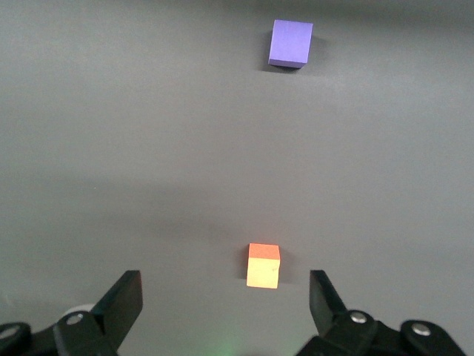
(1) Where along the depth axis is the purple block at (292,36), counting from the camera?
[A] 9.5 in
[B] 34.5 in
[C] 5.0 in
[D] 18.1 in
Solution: D
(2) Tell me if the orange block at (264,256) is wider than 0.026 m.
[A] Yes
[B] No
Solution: A
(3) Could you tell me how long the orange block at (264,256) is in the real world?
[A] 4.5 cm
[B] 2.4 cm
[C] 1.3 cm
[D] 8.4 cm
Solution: D
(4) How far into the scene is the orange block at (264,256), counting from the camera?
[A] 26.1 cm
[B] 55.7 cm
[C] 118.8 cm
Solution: B
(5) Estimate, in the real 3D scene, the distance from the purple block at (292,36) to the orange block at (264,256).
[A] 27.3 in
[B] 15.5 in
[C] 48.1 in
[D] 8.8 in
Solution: B
